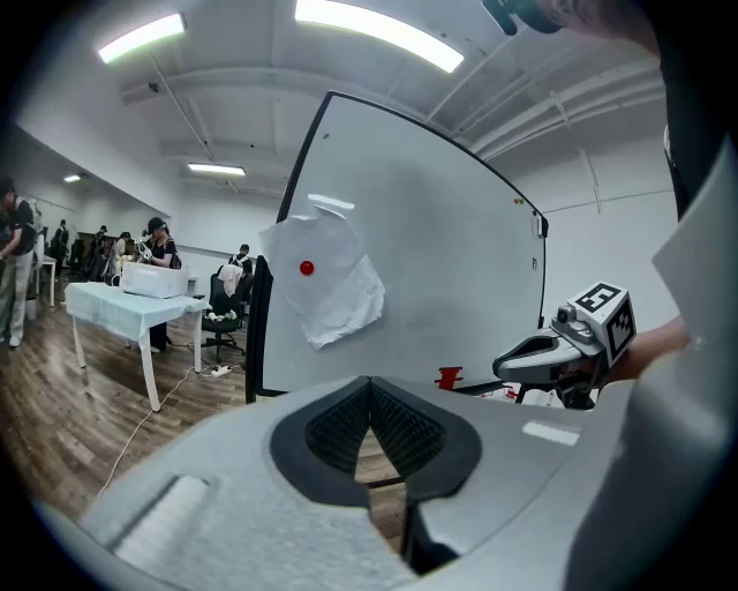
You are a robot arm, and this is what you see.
Of the paper seen at <324, 283> and the surface at <482, 297>, which lies nearer to the camera?
the paper seen at <324, 283>
Of the surface at <353, 210> and the surface at <211, 334>, which lies nearer to the camera?
the surface at <353, 210>
Of the surface at <363, 219> and the surface at <473, 316>, which lies nearer to the camera?
the surface at <363, 219>
Of the surface at <271, 351> and the surface at <507, 326>, which lies nearer to the camera?
the surface at <271, 351>
Using depth, how far is the surface at <353, 210> from the surface at <507, 326> (cm)?
about 74.6 centimeters
